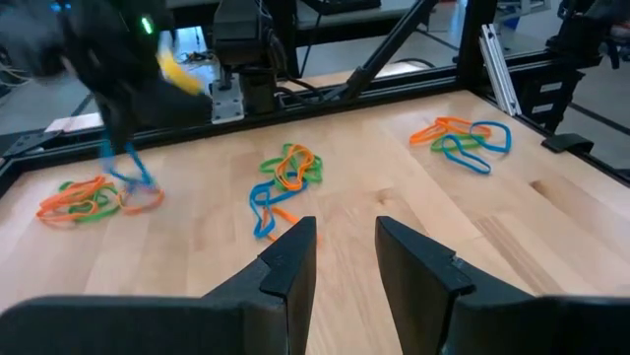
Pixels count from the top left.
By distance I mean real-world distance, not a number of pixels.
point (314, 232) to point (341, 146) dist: 36.2 centimetres
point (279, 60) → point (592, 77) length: 302.7 centimetres
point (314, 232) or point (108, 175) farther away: point (108, 175)
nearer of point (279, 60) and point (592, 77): point (279, 60)
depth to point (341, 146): 44.8 centimetres
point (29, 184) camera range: 43.1 centimetres
